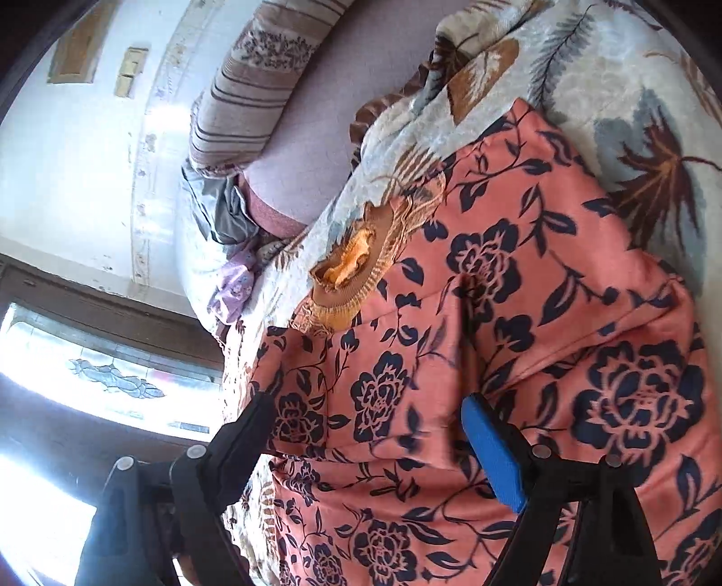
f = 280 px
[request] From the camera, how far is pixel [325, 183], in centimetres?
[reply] roughly 47.8 cm
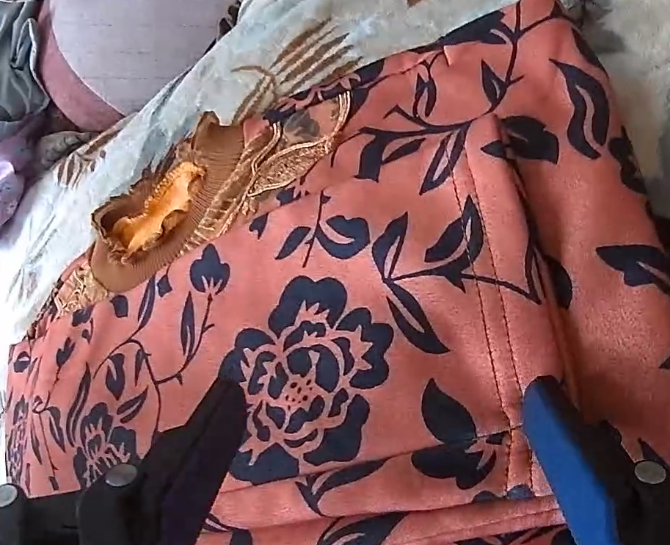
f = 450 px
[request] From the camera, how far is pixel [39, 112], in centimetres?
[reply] roughly 51.1 cm
